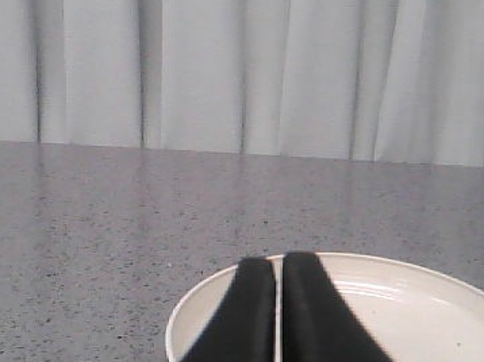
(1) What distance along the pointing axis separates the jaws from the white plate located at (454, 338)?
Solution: 0.213 m
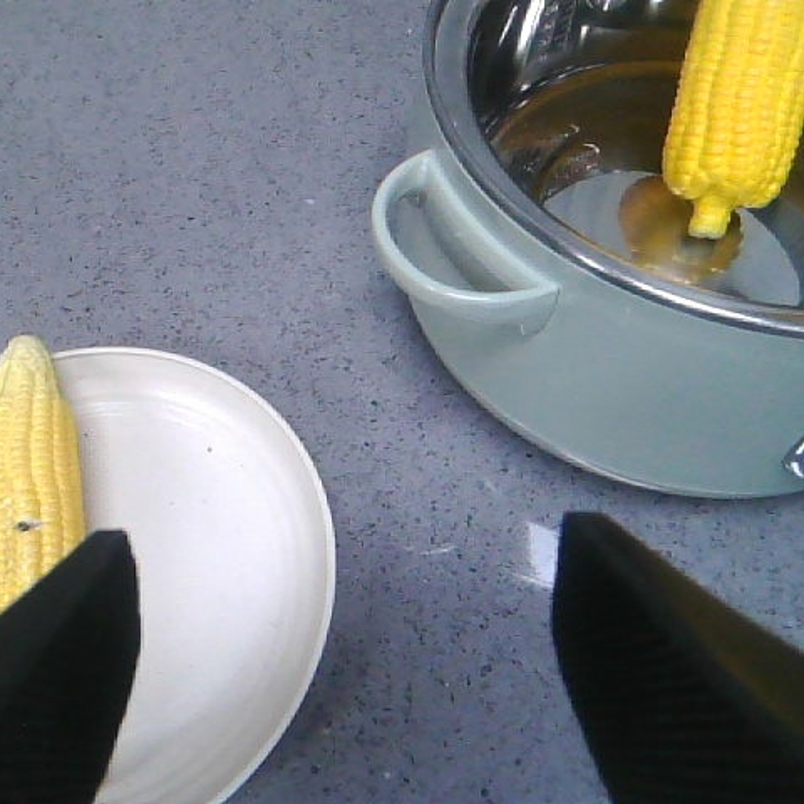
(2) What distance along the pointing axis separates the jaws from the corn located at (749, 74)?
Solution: 0.214 m
